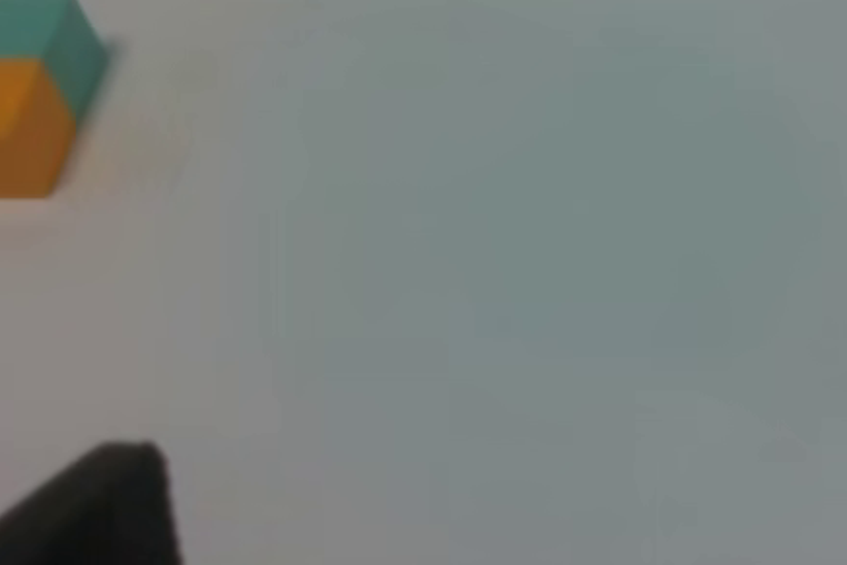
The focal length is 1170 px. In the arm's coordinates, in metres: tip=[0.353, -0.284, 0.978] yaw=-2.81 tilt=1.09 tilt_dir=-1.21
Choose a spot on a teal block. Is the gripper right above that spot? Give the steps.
Teal block: pixel (14, 22)
Where the gripper would land: below the picture
Gap right in the picture ≈ -0.241 m
Gap up in the picture ≈ 0.309 m
Picture right, in the arm's axes = (cos(yaw), sin(yaw)) = (cos(-2.81), sin(-2.81)) = (-0.946, -0.326)
Picture up, in the arm's axes = (-sin(yaw), cos(yaw)) = (0.326, -0.946)
Move = gap right * picture right + gap up * picture up = -0.241 * (-0.946, -0.326) + 0.309 * (0.326, -0.946) = (0.329, -0.214) m
Goal = tip + move = (0.353, -0.284) + (0.329, -0.214) = (0.682, -0.498) m
Length of the move = sqrt(0.329^2 + (-0.214)^2) = 0.392 m
Lined up (within 0.02 m)? 0.392 >= 0.02, so no
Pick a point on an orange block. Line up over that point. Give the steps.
Orange block: pixel (14, 129)
Where the gripper would land: below the picture
Gap right in the picture ≈ -0.231 m
Gap up in the picture ≈ 0.258 m
Picture right, in the arm's axes = (cos(yaw), sin(yaw)) = (cos(-2.81), sin(-2.81)) = (-0.946, -0.326)
Picture up, in the arm's axes = (-sin(yaw), cos(yaw)) = (0.326, -0.946)
Move = gap right * picture right + gap up * picture up = -0.231 * (-0.946, -0.326) + 0.258 * (0.326, -0.946) = (0.303, -0.169) m
Goal = tip + move = (0.353, -0.284) + (0.303, -0.169) = (0.656, -0.453) m
Length of the move = sqrt(0.303^2 + (-0.169)^2) = 0.347 m
Lined up already (within 0.02 m)? 0.347 >= 0.02, so no
